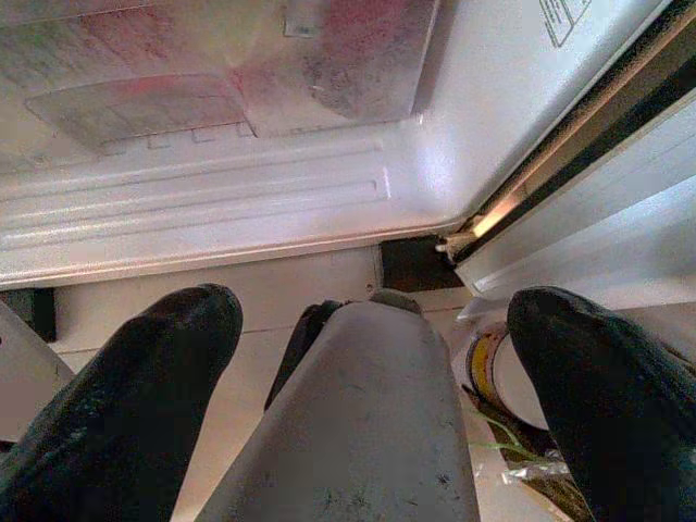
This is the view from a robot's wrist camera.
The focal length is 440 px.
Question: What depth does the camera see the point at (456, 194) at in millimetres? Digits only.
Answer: 426

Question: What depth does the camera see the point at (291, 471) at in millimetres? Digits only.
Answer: 94

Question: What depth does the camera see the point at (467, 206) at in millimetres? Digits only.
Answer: 413

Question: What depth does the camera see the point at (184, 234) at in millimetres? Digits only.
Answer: 469

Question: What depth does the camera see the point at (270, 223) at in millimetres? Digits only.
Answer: 466

